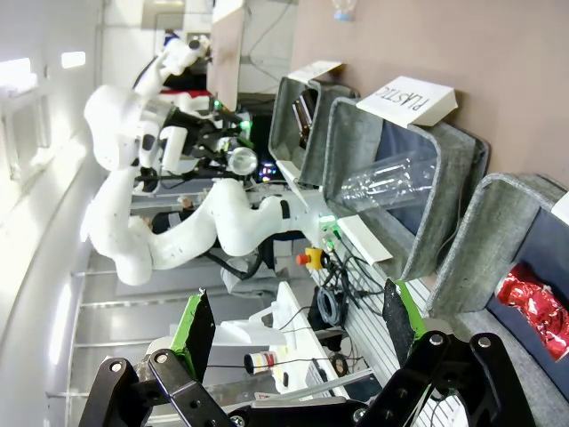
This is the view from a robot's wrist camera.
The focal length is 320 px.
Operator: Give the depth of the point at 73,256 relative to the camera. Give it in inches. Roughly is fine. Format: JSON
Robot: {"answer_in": 129}
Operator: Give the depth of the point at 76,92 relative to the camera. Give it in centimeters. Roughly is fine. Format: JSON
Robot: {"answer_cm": 358}
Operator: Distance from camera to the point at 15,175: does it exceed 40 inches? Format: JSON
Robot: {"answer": true}
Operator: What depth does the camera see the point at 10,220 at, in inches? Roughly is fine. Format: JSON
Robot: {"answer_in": 81}
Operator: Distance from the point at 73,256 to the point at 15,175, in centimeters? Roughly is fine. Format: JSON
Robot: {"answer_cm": 137}
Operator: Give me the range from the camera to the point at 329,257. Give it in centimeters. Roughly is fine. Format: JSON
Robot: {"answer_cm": 108}
